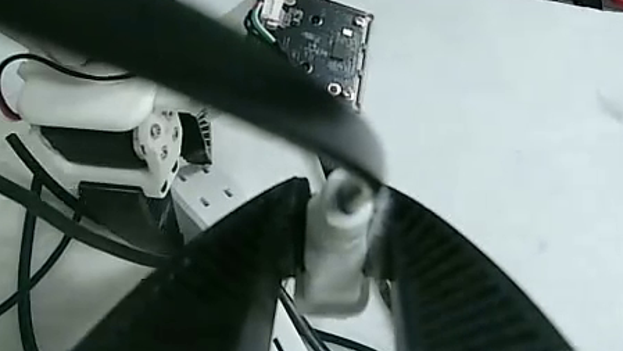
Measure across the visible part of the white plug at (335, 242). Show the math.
True size ≈ 1.3 cm
Opposite edges: (305, 238), (367, 247)
Apparent size = √((367 - 305)² + (247 - 238)²) = 63 px
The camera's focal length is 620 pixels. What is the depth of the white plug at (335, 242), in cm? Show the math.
Depth = focal length × true size / apparent size = 620 × 1.3 / 63 = 12.8 cm
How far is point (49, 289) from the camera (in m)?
0.269
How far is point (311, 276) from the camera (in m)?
0.128
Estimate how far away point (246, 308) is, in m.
0.094
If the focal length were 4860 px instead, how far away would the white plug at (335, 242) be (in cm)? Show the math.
Depth = focal length × true size / apparent size = 4860 × 1.3 / 63 = 100.3 cm
